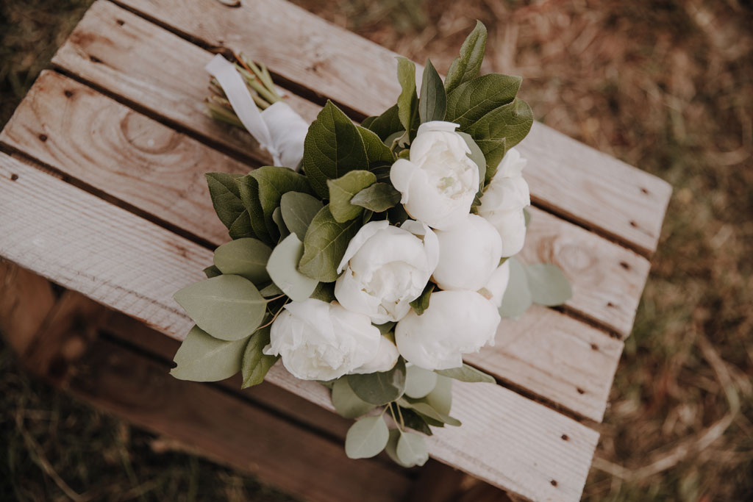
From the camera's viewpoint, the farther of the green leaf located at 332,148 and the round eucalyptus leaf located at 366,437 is the round eucalyptus leaf.
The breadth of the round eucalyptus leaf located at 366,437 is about 0.038 metres.
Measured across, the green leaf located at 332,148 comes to 0.054 metres.
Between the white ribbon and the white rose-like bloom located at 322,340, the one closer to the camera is the white rose-like bloom.
